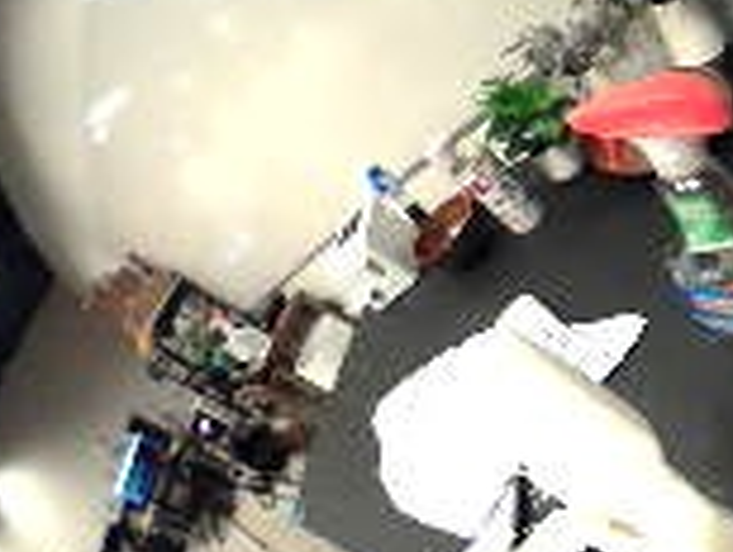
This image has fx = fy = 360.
Operator: The spot at pixel (316,30) is it farther from camera than the spot at pixel (683,330)? Answer yes or no.
Robot: yes
Operator: Compute the depth of the spot at pixel (630,121) in camera coordinates. Answer in inches. No need to be exact.
Robot: 6 inches
Operator: The spot at pixel (278,549) and the spot at pixel (535,235): which is further from the camera?
Robot: the spot at pixel (278,549)
Operator: Tell me how far it is between the spot at pixel (683,330) and the spot at pixel (316,30). Answer in inches. No need to be exact.
Robot: 40 inches
Operator: Distance of the spot at pixel (668,107) from the lens (inches)? No need to be exact.
Robot: 5 inches
Operator: the camera and the spot at pixel (354,164) less than 20 inches apart? Answer yes or no.
Robot: no
